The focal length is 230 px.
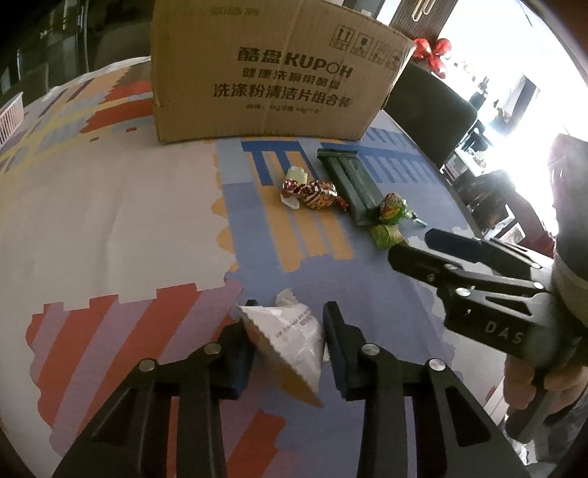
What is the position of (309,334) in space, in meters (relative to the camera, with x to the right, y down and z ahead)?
(0.008, 0.036, 0.092)

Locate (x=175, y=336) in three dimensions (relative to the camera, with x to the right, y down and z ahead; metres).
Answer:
(-0.065, 0.048, 0.108)

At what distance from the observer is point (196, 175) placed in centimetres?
16.4

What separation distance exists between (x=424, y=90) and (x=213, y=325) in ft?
2.673

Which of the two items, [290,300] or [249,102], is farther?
[249,102]

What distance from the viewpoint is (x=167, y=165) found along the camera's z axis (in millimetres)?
162

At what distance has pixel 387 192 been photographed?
0.215 m

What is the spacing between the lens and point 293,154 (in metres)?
0.204

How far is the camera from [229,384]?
6.5 cm

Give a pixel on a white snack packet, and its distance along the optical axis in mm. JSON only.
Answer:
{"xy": [290, 336], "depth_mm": 84}

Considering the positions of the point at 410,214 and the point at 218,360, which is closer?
the point at 218,360

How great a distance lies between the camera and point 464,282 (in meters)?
0.088

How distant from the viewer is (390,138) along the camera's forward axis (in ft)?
0.947

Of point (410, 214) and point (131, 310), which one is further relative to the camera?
point (410, 214)

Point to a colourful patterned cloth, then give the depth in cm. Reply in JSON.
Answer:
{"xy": [110, 221], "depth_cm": 12.6}

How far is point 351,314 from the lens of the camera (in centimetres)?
14.1

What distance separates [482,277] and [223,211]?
0.166 metres

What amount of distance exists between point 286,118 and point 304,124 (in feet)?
0.074

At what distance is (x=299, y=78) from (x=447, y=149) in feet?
1.933
